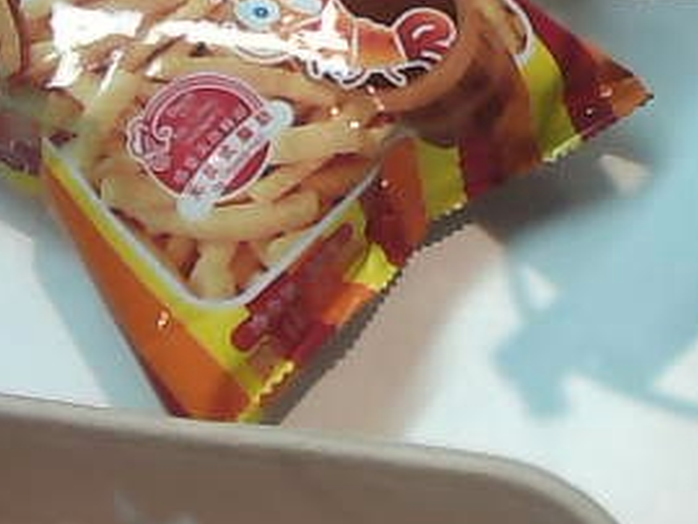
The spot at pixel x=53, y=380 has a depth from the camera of 29.9 centimetres.
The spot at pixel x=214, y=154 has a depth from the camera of 25.6 centimetres.
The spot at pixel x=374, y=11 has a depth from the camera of 27.4 centimetres.
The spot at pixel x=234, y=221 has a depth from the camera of 25.4 centimetres.
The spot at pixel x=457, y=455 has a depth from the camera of 23.7 centimetres.
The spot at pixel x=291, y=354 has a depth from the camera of 26.2 centimetres.
